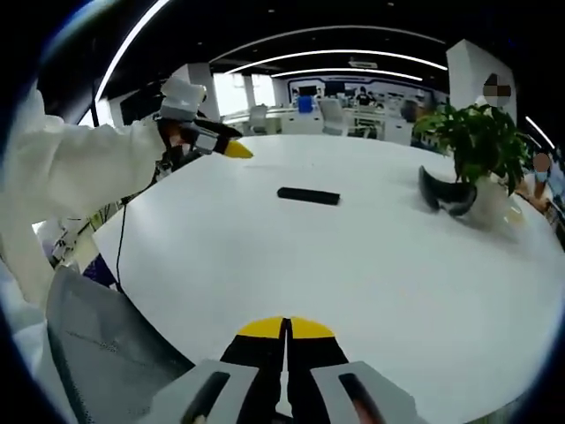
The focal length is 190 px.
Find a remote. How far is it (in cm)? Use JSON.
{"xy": [308, 195], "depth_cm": 42.1}
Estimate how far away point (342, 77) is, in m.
3.87
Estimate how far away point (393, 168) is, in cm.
54.1
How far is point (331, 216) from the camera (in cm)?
36.2
